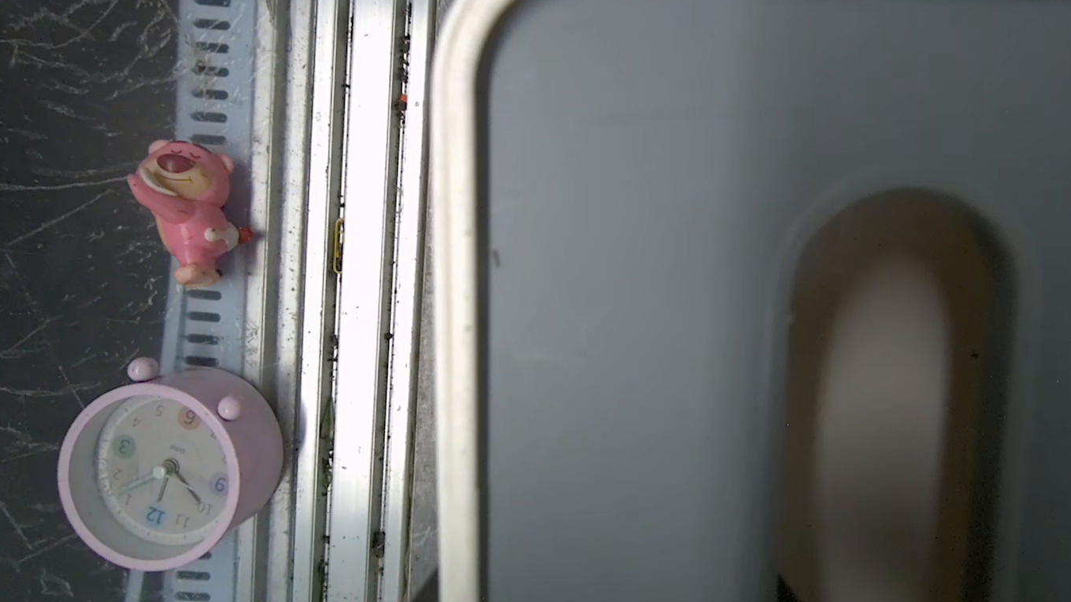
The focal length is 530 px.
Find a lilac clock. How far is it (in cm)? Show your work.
Pixel: (171, 458)
Endpoints: (101, 395), (233, 529)
Size in pixels = sqrt((233 - 101)^2 + (529 - 395)^2) = 188 px
Actual size ≈ 8.3 cm
Distance = focal length * actual size / size in pixels = 530 * 8.3 / 188 = 23.4 cm
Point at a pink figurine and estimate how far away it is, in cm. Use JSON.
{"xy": [181, 180], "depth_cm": 24.6}
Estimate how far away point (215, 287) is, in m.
0.280
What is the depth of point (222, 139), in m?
0.276
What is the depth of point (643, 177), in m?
0.068
